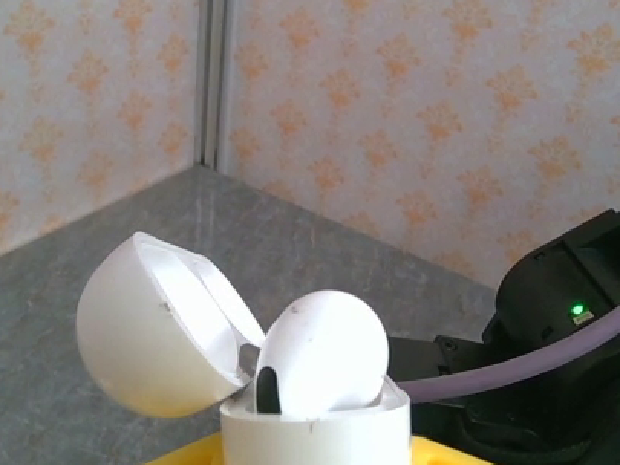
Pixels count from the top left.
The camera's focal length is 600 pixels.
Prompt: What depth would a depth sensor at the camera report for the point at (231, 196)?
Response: 83.0 centimetres

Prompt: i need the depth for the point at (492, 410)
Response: 22.7 centimetres

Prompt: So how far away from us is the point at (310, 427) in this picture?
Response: 6.0 centimetres

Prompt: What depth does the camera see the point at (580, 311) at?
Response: 22.1 centimetres

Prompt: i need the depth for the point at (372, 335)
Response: 7.5 centimetres

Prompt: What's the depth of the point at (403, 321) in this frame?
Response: 64.5 centimetres

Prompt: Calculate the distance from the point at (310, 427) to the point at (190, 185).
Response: 80.2 centimetres

